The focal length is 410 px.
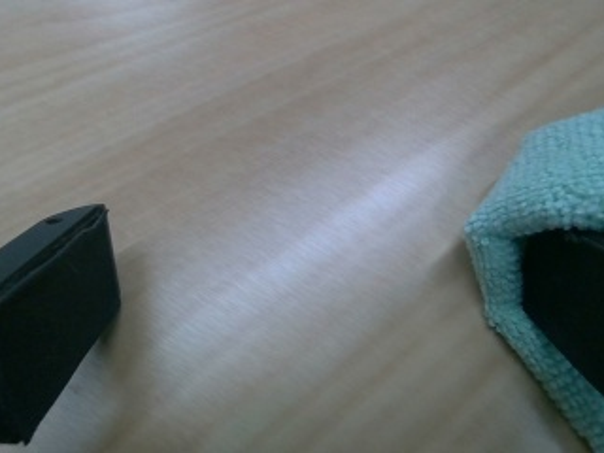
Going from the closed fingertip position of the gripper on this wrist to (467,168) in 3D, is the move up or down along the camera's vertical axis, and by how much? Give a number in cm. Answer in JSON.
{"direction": "up", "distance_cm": 1.8}

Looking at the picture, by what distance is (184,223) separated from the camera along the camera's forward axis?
102 millimetres

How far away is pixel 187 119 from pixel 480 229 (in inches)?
3.17

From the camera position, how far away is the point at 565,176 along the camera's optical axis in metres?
0.076

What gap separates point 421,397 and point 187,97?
0.099m

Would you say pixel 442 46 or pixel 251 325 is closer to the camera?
pixel 251 325

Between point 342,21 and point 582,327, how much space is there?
110 mm

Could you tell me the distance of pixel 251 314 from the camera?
94mm

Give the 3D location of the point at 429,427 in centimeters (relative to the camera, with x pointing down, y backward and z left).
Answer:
(4.2, -8.6, -2.7)

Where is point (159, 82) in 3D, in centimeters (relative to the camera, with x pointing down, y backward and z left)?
(-4.2, -11.9, 4.2)

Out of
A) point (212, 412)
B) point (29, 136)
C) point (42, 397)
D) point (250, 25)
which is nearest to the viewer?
point (42, 397)

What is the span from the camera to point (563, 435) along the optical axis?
0.282ft

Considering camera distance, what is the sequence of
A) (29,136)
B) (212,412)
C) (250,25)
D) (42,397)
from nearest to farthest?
(42,397) → (212,412) → (29,136) → (250,25)

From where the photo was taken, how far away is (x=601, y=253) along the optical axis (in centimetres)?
6.6

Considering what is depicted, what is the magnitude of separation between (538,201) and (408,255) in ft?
0.108

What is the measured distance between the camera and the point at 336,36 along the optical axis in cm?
13.0

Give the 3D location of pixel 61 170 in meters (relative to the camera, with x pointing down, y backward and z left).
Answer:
(-0.015, -0.106, 0.063)

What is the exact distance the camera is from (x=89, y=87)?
11.7 cm

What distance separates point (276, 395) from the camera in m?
0.087

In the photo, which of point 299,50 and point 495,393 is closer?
point 495,393

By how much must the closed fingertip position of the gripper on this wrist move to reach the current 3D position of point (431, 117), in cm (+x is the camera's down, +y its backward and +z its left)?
(-3.3, -0.7, -3.0)

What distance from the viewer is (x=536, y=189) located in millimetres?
77

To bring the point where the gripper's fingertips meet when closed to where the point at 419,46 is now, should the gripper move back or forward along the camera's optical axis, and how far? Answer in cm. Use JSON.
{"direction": "forward", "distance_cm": 1.8}

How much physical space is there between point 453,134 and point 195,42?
0.271ft

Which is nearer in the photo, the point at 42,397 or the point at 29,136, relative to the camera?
the point at 42,397

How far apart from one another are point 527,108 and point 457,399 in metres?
0.086

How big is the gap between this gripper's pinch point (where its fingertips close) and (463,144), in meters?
0.046
